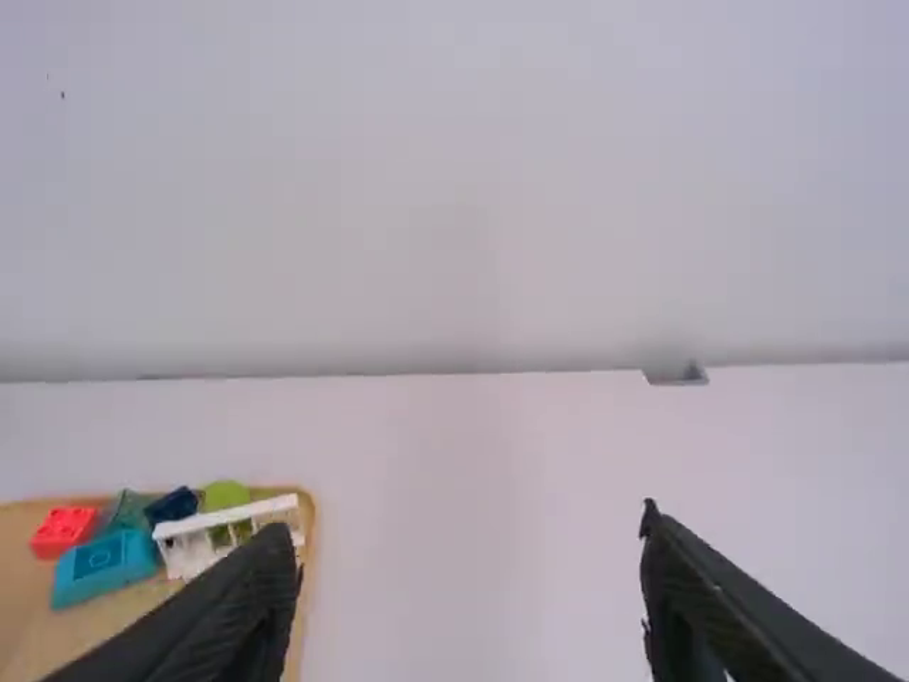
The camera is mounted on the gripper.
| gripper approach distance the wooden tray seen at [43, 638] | 0.166 metres |
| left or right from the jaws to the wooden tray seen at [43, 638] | Left |
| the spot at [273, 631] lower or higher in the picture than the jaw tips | Lower |
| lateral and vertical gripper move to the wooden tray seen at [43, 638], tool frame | Left by 0.274 metres, then down by 0.253 metres |
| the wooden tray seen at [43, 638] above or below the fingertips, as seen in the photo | Below |
